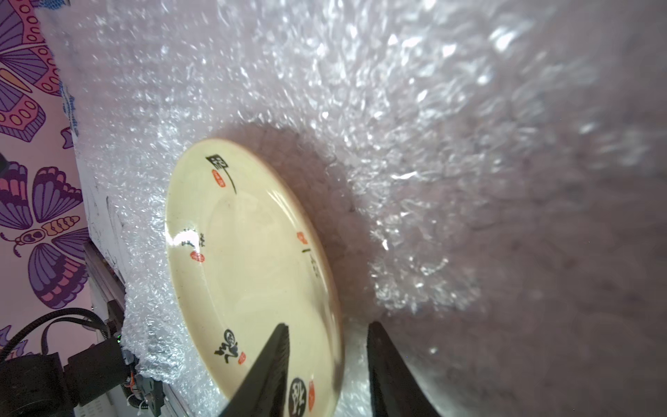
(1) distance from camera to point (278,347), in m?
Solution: 0.08
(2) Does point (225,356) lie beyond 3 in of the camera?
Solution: Yes.
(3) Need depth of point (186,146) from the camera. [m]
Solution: 0.16
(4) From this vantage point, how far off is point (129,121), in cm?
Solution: 20
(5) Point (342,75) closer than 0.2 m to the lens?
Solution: Yes.
